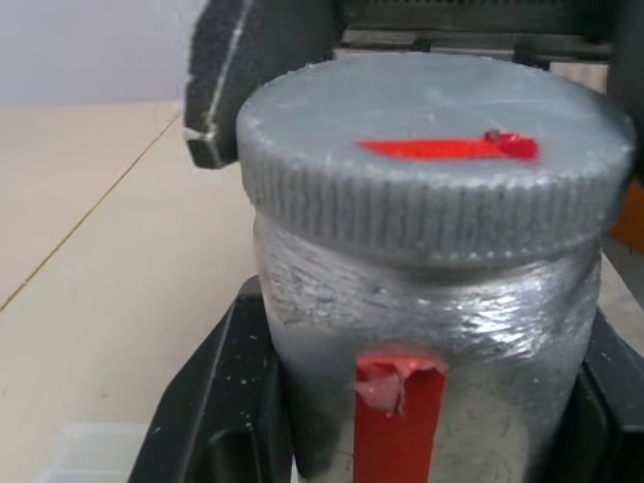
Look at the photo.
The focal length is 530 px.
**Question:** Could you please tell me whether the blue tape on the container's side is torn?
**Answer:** The tape is red, and its top is torn.

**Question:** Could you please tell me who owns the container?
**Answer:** Sorry, the photo can't show that.

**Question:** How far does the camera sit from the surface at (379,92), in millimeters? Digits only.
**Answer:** 65

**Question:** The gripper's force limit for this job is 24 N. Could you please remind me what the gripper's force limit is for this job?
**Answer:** The gripper's force limit is 24 N.

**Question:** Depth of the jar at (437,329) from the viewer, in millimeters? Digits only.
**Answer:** 55

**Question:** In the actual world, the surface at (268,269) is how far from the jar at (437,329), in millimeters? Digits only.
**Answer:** 21

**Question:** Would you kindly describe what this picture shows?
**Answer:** A silvery container with a ridged grey lid and red tape marks sits between dark gripper parts, with a pale surface behind it.

